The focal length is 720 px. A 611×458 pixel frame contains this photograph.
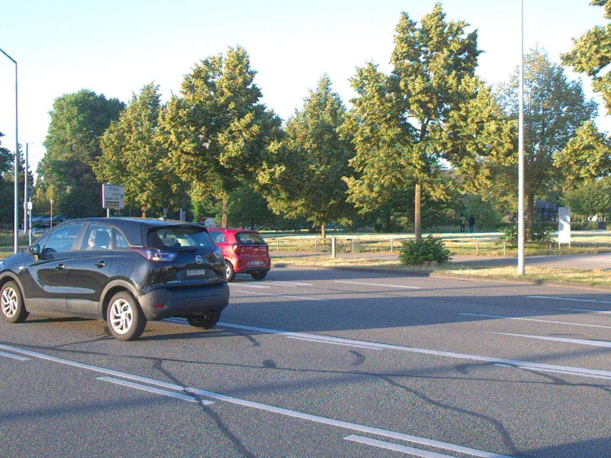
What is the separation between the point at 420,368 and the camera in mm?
7951

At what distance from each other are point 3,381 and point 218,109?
90.4 ft

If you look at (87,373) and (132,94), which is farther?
(132,94)

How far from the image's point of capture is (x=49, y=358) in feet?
26.5

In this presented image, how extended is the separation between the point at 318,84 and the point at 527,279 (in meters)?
22.3

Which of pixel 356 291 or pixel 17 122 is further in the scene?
pixel 17 122

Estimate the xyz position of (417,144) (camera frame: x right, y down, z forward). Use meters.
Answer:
(3.99, -2.90, 25.75)

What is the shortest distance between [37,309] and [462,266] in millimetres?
18295

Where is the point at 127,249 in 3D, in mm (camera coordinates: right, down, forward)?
(-2911, 311, 11607)

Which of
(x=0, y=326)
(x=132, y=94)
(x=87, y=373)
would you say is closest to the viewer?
(x=87, y=373)

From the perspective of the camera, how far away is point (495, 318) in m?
12.4

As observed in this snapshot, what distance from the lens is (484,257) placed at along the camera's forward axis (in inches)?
1230

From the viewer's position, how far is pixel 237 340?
9616 millimetres

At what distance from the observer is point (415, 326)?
11299mm

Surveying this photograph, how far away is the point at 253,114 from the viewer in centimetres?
3197

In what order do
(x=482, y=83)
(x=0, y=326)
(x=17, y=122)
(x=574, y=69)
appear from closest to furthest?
(x=0, y=326), (x=574, y=69), (x=482, y=83), (x=17, y=122)

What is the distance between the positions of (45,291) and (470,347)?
240 inches

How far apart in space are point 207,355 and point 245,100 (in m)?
26.3

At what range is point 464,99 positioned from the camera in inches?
1021

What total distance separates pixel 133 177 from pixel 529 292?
30376 mm

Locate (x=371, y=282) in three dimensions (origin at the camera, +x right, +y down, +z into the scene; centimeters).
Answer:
(188, 145, 2051)

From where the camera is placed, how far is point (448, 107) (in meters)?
26.3

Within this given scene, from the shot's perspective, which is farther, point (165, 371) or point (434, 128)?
point (434, 128)
